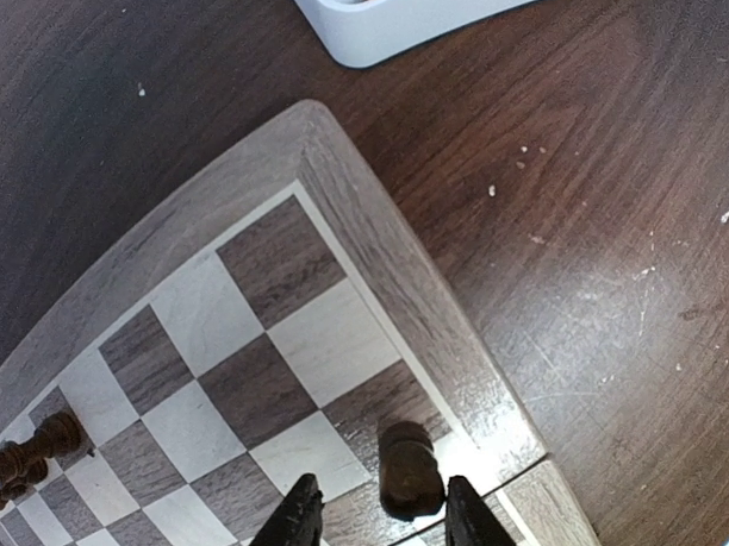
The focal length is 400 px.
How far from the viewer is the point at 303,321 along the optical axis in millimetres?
120

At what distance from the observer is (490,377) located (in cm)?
11.8

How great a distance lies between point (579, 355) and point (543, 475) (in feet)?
0.165

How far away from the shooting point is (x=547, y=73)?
13.8 cm

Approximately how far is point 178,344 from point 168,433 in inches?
1.34

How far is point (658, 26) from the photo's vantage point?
134 millimetres

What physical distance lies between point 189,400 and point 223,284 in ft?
0.137

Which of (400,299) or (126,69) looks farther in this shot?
(126,69)

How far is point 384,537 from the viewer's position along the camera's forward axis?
121 mm

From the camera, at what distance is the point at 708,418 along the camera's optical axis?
0.456 ft

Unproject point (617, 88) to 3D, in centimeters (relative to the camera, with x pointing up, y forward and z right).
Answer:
(8.1, 13.7, 10.8)

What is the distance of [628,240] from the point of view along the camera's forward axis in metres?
0.139

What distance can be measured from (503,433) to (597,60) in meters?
0.156

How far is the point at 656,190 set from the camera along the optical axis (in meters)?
0.137

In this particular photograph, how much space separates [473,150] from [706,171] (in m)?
0.119

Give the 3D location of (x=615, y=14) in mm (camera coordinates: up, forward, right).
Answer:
(122, 135, 115)

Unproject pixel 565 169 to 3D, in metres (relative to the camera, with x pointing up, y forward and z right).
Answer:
(0.041, 0.139, 0.077)

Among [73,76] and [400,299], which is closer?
[400,299]

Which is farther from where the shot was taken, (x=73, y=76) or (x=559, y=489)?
(x=73, y=76)

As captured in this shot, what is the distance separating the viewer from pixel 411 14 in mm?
114

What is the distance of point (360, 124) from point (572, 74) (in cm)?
9.2
